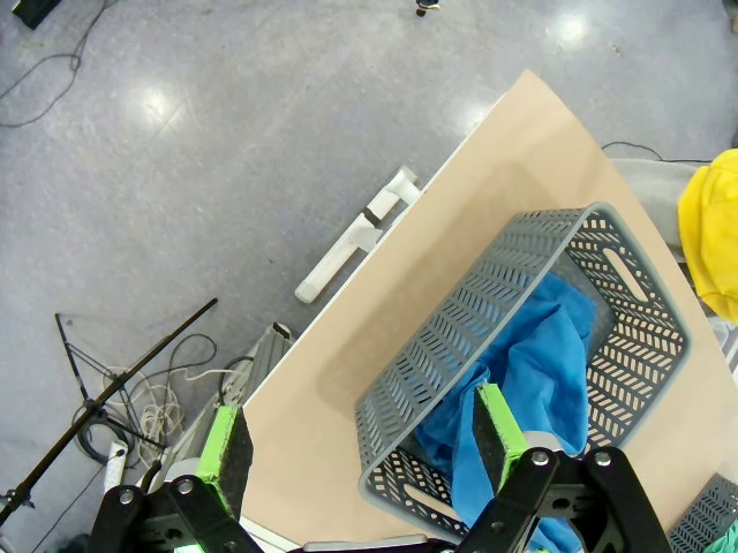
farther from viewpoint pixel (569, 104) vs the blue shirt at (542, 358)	pixel (569, 104)
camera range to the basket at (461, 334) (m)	0.329
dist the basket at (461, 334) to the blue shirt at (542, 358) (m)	0.079
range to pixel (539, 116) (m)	0.396
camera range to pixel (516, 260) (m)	0.334
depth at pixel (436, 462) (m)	0.436
